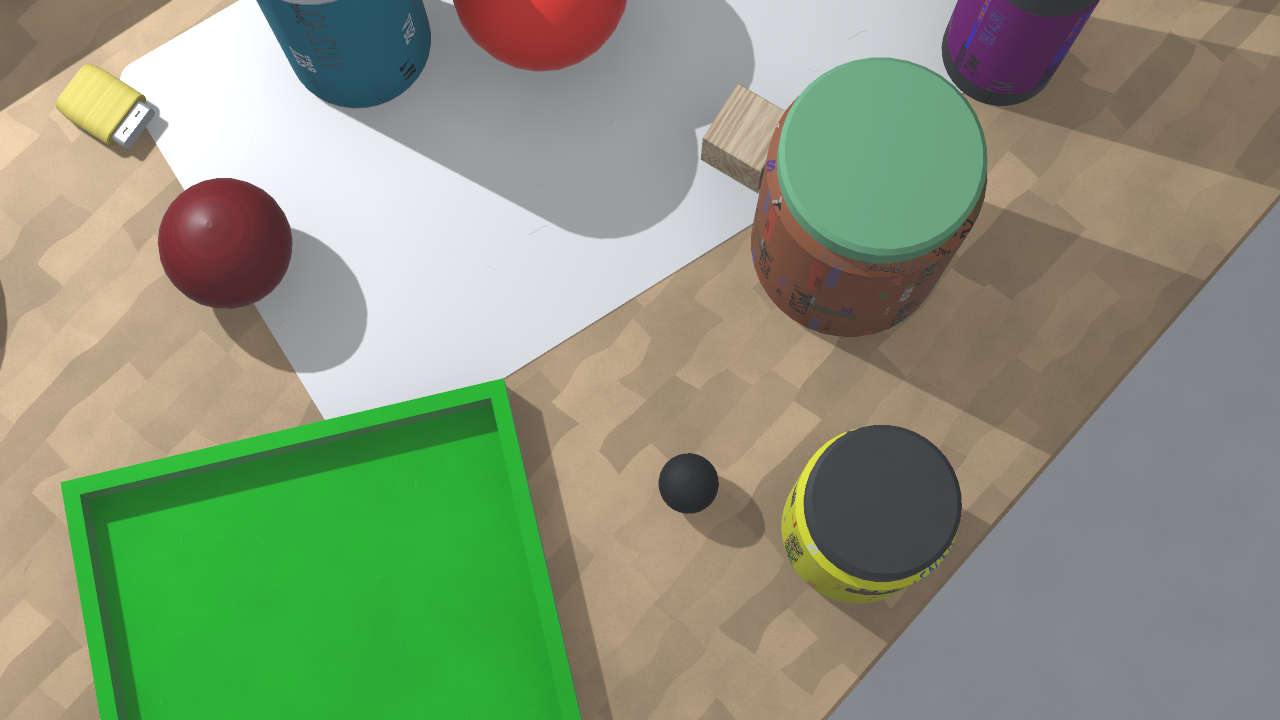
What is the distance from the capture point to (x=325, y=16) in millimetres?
678

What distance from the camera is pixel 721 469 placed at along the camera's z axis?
74.6 cm

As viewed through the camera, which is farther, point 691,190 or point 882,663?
point 882,663

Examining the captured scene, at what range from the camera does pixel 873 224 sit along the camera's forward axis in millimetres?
636

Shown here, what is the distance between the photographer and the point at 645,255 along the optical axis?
0.77 metres

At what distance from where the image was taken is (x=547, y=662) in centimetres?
72.5

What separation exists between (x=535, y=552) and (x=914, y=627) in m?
0.99

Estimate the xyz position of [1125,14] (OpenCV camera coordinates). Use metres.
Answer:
(0.225, -0.160, 0.791)

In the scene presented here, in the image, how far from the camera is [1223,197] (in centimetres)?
77.2

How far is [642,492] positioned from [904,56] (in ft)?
0.77

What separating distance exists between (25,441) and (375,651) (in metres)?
0.18

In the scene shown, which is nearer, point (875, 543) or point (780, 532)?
point (875, 543)

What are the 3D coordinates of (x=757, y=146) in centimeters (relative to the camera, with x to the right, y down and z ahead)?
(5.1, -9.3, 74.5)

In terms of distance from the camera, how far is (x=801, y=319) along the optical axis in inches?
29.33

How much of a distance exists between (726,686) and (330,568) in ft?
0.58

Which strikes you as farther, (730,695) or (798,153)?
(730,695)

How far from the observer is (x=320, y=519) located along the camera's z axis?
0.74 m
